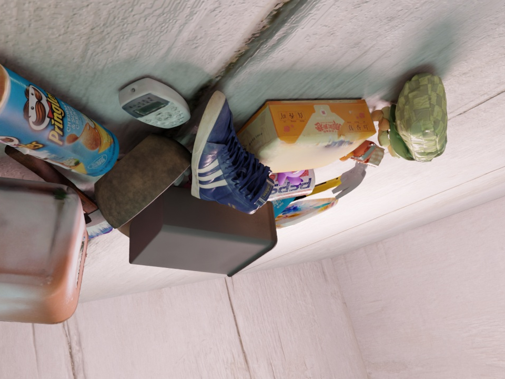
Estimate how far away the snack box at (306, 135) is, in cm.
80.7
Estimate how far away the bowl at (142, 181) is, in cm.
72.4
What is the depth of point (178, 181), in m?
0.828
